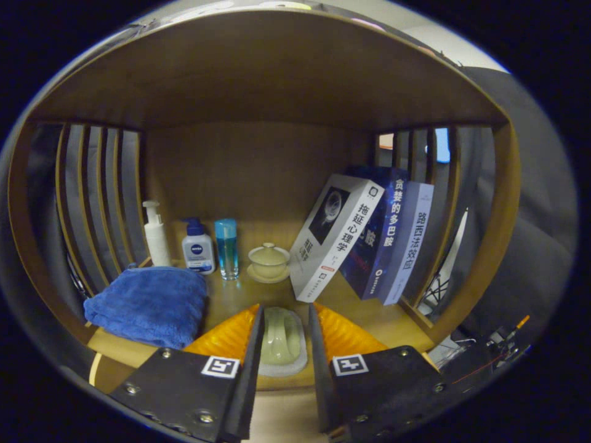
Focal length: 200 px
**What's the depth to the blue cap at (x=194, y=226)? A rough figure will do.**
about 0.35 metres

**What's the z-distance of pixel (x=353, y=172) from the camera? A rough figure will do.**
about 0.39 metres

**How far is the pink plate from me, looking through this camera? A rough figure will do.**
can't see any pink plate

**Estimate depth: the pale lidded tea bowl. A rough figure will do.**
about 0.36 metres

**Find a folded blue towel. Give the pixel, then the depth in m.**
(x=151, y=304), 0.20 metres

